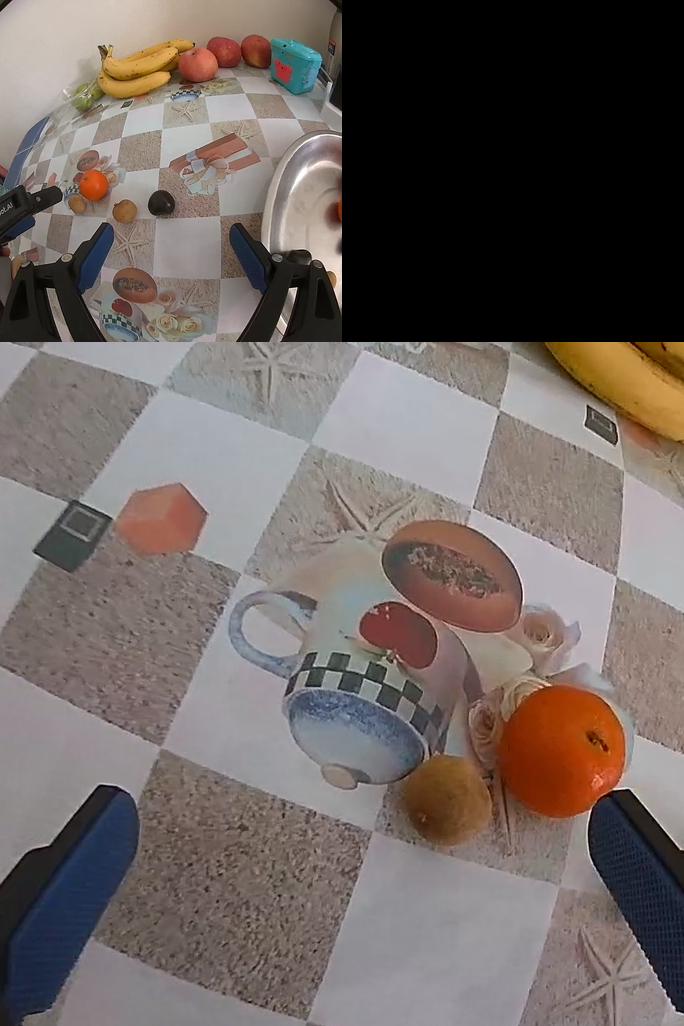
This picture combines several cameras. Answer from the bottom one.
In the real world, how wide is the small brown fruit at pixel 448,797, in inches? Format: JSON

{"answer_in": 0.9}

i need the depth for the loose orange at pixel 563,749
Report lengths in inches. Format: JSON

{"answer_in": 5.5}

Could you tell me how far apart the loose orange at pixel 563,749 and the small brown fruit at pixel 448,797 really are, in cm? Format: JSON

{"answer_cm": 3.5}

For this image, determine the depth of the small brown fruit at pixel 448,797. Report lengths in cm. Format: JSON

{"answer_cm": 13.9}

